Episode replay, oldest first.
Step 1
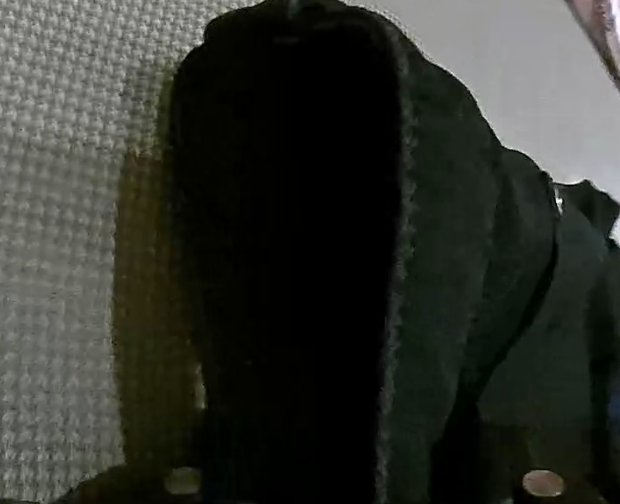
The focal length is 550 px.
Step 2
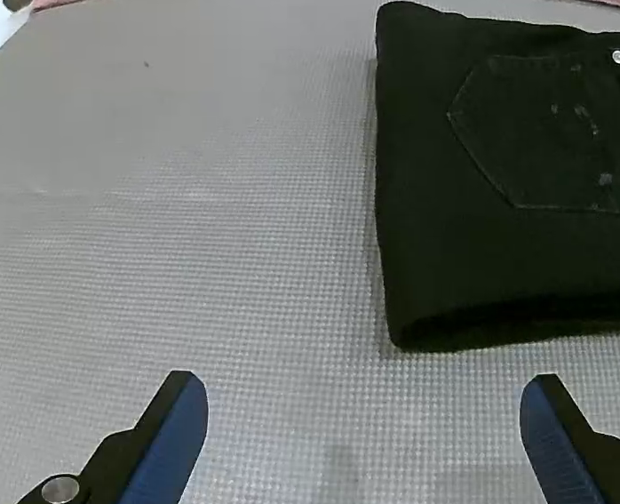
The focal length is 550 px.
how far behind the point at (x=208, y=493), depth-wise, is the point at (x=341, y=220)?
Approximately 0.083 metres.
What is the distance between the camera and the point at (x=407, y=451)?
Roughly 0.204 metres from the viewpoint.
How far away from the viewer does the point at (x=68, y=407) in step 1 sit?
Its depth is about 0.088 metres.
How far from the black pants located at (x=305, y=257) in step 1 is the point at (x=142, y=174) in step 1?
Straight line: 0.042 metres.
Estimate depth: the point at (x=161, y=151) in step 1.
I'd say 0.113 metres.
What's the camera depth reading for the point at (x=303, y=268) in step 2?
Somewhere near 0.266 metres.
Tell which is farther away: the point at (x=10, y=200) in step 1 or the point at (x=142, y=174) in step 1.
I'd go with the point at (x=142, y=174) in step 1.
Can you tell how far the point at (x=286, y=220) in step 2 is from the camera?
Depth: 0.286 metres.
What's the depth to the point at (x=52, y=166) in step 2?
Maybe 0.335 metres.
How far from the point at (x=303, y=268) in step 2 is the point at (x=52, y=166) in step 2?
It comes to 0.193 metres.
